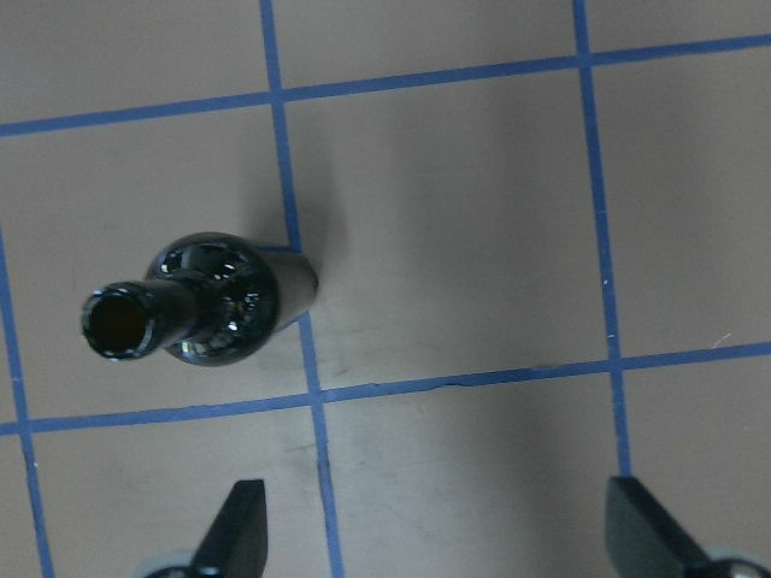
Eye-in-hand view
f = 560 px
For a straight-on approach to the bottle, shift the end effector 4 inches left and 2 inches up.
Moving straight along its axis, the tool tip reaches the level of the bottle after 4 inches.
